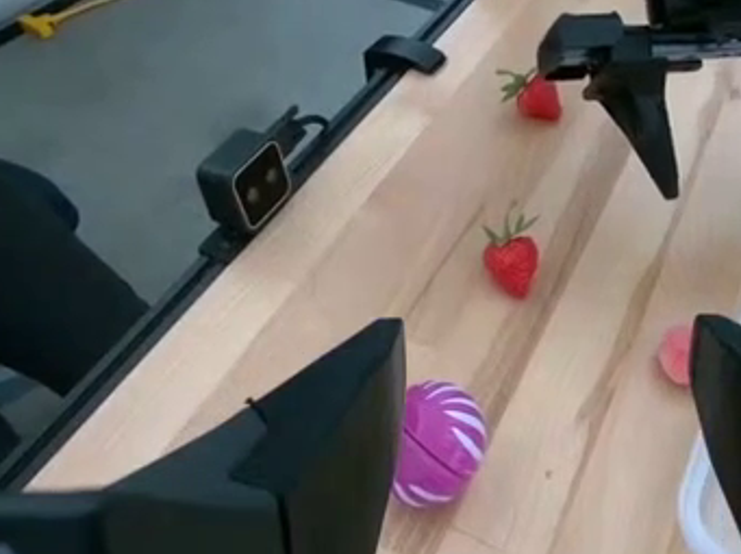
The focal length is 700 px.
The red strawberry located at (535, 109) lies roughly forty-one centimetres from the fingertips.
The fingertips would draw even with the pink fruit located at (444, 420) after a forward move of sixteen centimetres.
